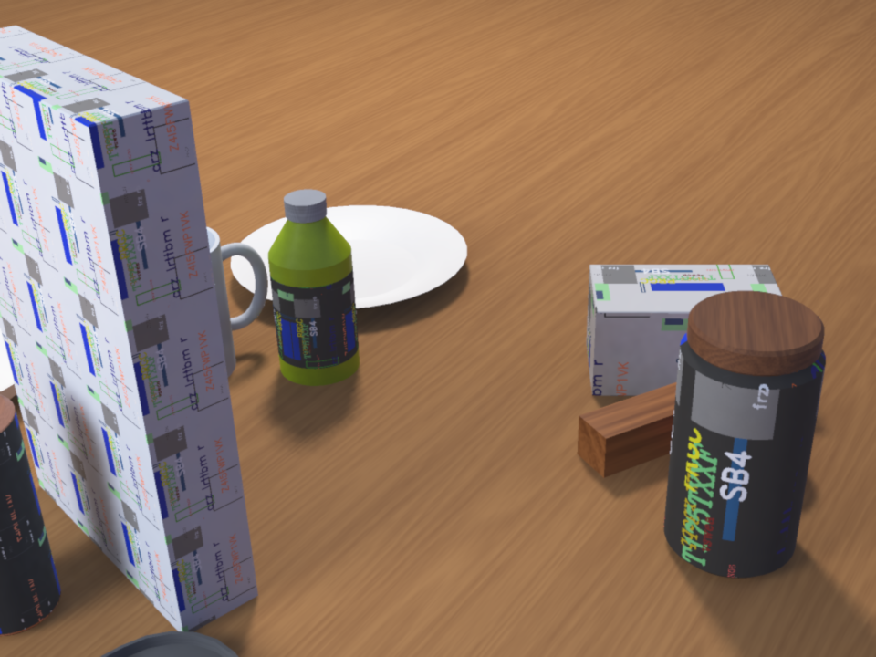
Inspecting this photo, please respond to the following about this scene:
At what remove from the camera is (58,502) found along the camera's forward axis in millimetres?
728

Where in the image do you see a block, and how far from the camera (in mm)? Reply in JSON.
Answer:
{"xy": [628, 432], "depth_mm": 734}

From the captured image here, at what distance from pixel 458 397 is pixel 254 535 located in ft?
0.649

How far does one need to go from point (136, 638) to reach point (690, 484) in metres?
0.319

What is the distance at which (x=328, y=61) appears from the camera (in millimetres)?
1585

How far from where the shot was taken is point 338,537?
0.698 metres

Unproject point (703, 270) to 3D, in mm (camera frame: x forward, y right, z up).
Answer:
(843, 197, 43)

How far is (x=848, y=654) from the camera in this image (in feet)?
1.978

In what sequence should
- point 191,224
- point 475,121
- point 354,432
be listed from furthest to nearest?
point 475,121, point 354,432, point 191,224

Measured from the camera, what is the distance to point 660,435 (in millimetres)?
751

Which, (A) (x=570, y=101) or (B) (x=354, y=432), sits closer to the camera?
(B) (x=354, y=432)

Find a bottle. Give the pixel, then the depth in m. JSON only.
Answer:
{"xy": [313, 294], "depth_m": 0.812}

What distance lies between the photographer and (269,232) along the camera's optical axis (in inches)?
41.41

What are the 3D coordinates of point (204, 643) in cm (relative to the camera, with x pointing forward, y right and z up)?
(61.4, -12.6, -17.0)

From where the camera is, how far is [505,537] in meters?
0.693

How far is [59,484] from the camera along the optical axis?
71.1cm

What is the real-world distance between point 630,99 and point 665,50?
0.220m

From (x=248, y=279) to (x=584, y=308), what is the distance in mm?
285

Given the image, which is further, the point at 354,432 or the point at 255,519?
the point at 354,432
